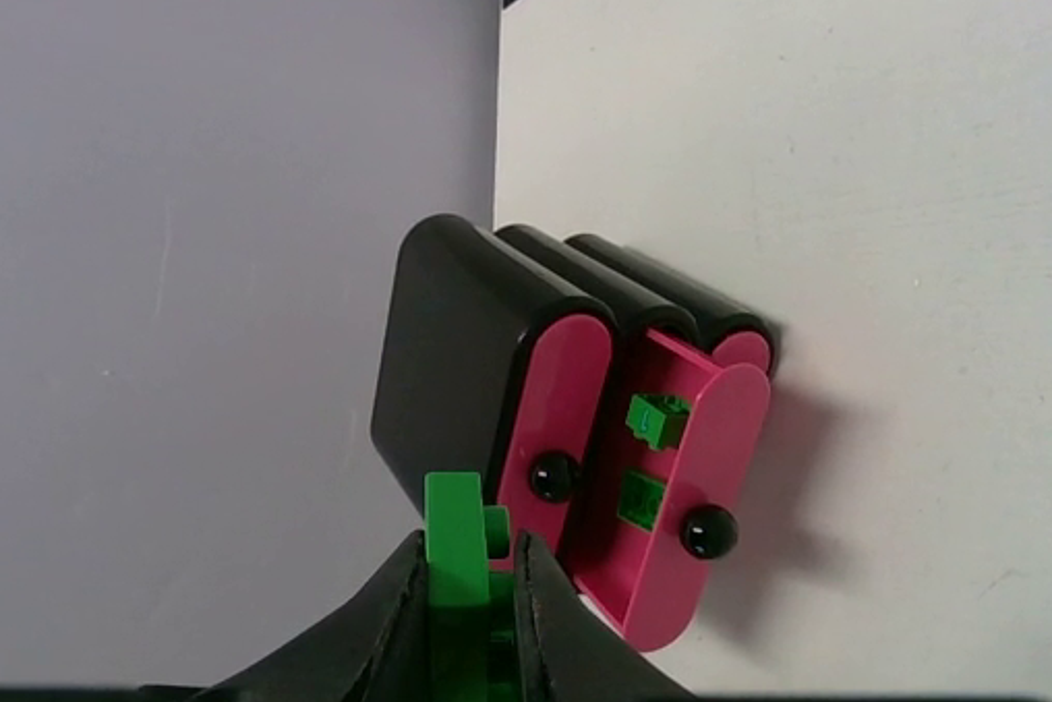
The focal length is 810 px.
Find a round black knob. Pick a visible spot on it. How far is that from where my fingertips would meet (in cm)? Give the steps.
Where the fingertips would meet: pixel (479, 552), depth ≈ 14.9 cm
Round black knob: pixel (709, 537), depth ≈ 42.0 cm
Ahead = object depth − fingertip depth = 42.0 − 14.9 = 27.1 cm
Right of the fingertips ≈ 10.7 cm
Down from the fingertips ≈ 2.3 cm
Distance = √(ahead² + right² + down²) = √(27.1² + 10.7² + 2.3²) = 29.2 cm
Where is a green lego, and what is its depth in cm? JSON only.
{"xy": [659, 417], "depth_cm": 44.8}
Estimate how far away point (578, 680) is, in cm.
8.1
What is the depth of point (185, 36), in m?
0.72
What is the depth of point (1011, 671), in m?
0.38
